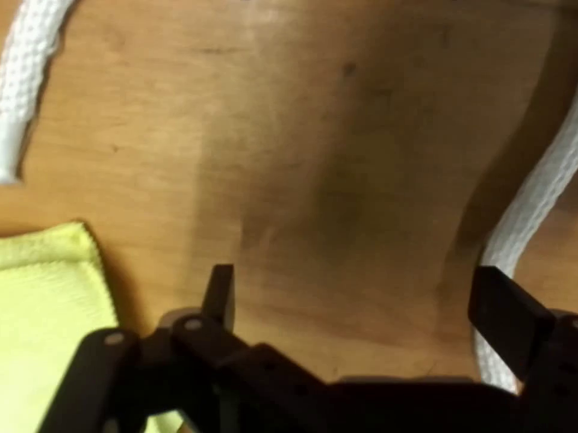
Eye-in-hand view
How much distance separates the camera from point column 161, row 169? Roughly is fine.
About 19 centimetres
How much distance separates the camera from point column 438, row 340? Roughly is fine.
About 21 centimetres
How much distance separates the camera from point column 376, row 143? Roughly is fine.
About 18 centimetres
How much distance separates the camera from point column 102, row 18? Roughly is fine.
About 17 centimetres
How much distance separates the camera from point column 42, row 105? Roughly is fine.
About 18 centimetres
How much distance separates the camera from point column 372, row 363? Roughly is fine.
About 21 centimetres
